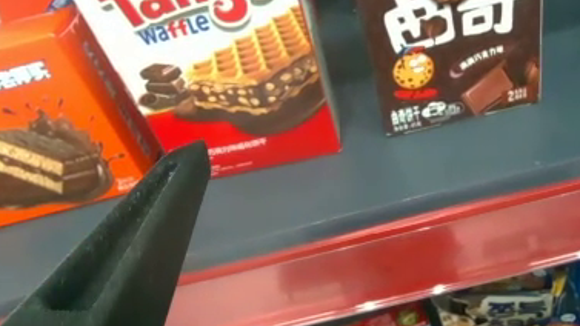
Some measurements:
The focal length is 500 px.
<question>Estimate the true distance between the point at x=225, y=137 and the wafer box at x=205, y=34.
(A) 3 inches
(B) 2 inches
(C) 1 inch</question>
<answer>(B) 2 inches</answer>
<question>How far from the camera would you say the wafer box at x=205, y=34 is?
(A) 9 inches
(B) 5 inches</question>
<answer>(A) 9 inches</answer>
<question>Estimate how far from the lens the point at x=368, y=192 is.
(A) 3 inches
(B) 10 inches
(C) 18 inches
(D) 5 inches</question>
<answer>(B) 10 inches</answer>
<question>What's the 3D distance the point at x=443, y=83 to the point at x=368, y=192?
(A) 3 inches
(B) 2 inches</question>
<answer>(A) 3 inches</answer>
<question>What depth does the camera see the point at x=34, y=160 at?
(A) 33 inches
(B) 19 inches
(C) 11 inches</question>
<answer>(C) 11 inches</answer>
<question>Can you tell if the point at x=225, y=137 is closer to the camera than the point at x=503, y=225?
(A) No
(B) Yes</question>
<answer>(A) No</answer>
